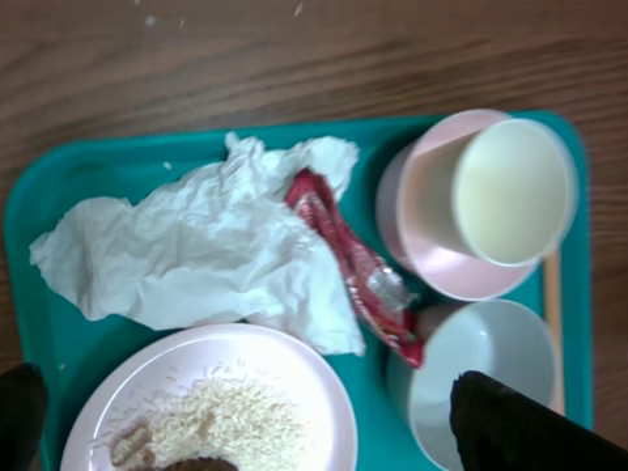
[INFO] fingertips to the plate at [251, 351]: 18cm
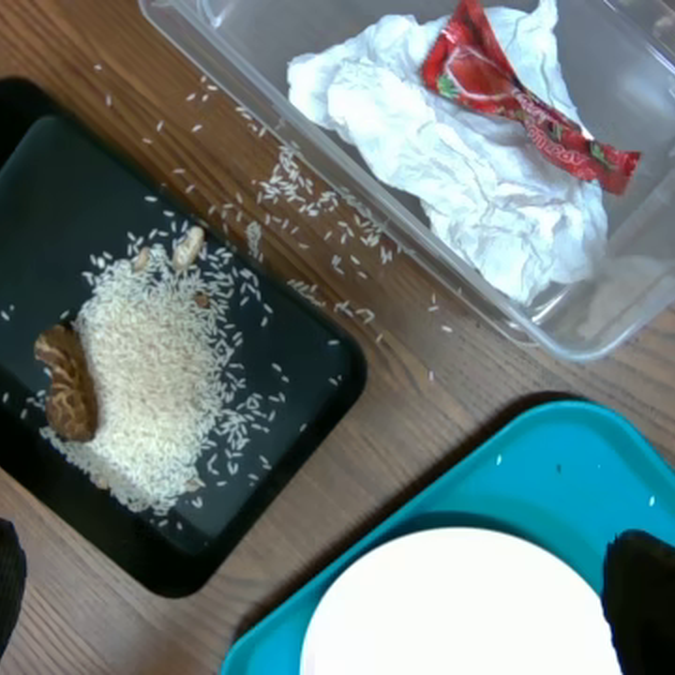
[INFO] fingertips to the black tray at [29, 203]: 35cm
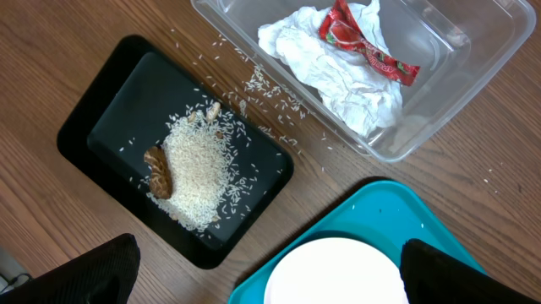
[INFO] fingertips to the black tray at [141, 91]: 35cm
